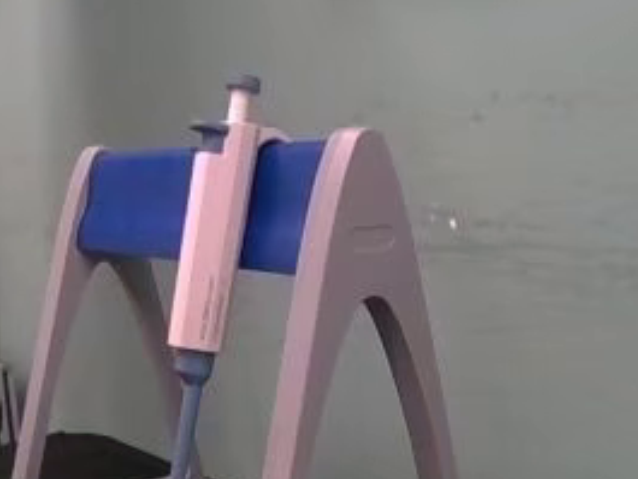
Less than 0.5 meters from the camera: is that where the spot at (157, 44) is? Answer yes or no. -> no
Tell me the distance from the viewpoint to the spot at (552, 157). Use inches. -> approx. 32.0 inches
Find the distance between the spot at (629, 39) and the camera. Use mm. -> approx. 753 millimeters
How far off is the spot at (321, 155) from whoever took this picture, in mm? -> approx. 475 millimeters
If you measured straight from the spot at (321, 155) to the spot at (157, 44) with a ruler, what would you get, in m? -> approx. 0.839 meters
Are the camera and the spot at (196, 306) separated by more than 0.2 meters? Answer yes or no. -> yes
